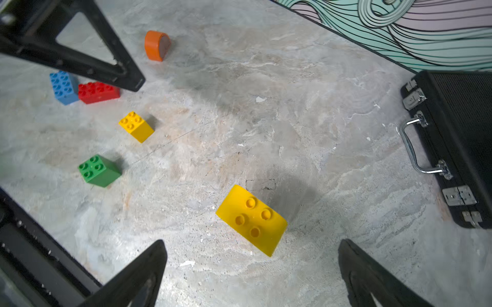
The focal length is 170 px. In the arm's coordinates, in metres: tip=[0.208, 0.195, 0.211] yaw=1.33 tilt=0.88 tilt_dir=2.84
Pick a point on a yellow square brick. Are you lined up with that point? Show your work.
Yellow square brick: at (243, 211)
Spot straight below the gripper: (246, 244)
Offset right in the image ≈ -0.003 m
Offset up in the image ≈ 0.024 m
Image right, in the arm's axes = (cos(yaw), sin(yaw)) = (cos(1.33), sin(1.33)) = (0.238, 0.971)
Image up, in the arm's axes = (-sin(yaw), cos(yaw)) = (-0.971, 0.238)
Move = offset right · image right + offset up · image up = -0.003 · (0.238, 0.971) + 0.024 · (-0.971, 0.238) = (-0.024, 0.003) m
Goal = tip + move = (0.208, 0.195) + (-0.024, 0.003) = (0.184, 0.198) m
Length of the move = √((-0.024)² + 0.003²) = 0.024 m
Lined up (within 0.02 m)? 0.024 ≥ 0.02, so no
